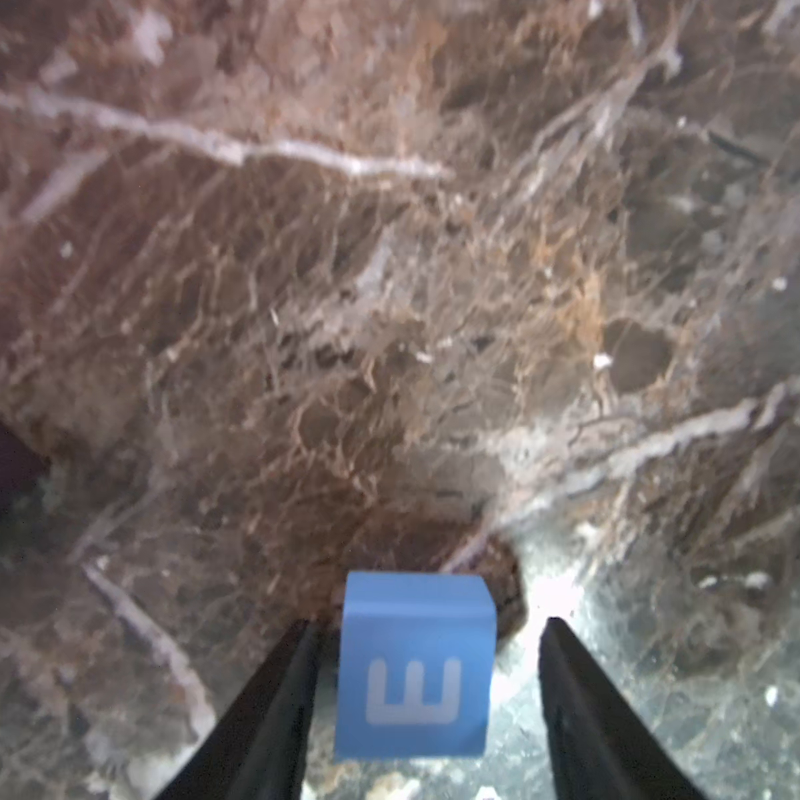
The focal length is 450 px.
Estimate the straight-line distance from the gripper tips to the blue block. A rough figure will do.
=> approx. 0.01m
